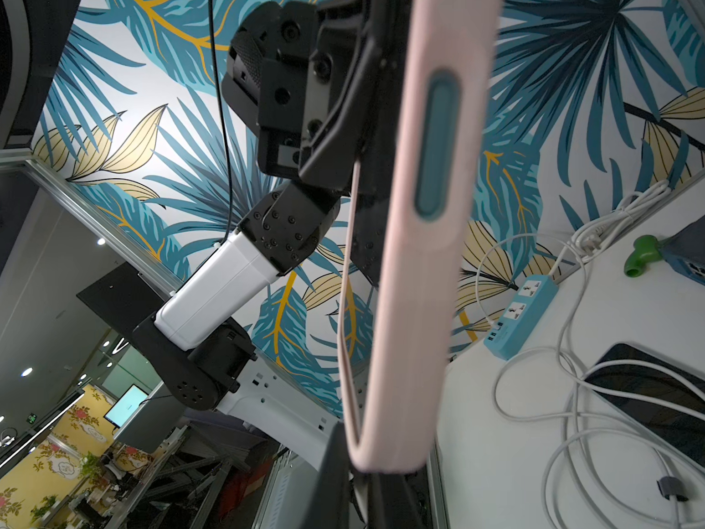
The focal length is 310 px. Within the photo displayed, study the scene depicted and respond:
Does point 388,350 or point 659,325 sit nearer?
point 388,350

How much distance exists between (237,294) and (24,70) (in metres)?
2.380

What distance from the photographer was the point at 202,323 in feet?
1.102

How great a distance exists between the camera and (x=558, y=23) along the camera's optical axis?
1.586 feet

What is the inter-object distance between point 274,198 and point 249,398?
0.247 metres

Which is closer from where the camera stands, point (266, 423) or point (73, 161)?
point (266, 423)

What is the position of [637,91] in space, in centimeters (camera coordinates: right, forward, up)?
(47.8, 50.4, 27.0)

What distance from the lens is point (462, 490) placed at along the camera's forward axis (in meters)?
0.442

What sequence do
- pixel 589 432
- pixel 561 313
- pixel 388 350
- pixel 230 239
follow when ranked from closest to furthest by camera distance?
pixel 388 350
pixel 230 239
pixel 589 432
pixel 561 313

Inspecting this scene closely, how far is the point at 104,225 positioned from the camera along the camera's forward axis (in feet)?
2.277

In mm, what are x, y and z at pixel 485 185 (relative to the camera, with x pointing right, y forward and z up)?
(254, 582, 140)

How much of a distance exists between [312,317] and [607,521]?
0.569 m

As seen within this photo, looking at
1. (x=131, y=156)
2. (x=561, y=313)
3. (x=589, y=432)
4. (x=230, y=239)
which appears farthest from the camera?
(x=131, y=156)

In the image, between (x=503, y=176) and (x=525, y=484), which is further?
(x=503, y=176)

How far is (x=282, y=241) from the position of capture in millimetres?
284

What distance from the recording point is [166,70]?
56.9 centimetres

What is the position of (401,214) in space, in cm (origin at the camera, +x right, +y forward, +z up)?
(0.8, 5.0, 0.8)

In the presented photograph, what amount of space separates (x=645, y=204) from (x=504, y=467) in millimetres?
471

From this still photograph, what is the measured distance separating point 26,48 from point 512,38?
7.862ft

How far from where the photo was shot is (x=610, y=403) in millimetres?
362

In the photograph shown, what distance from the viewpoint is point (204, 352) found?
36.7 cm

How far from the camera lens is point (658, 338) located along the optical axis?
0.371 m

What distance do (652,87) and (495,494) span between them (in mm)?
645
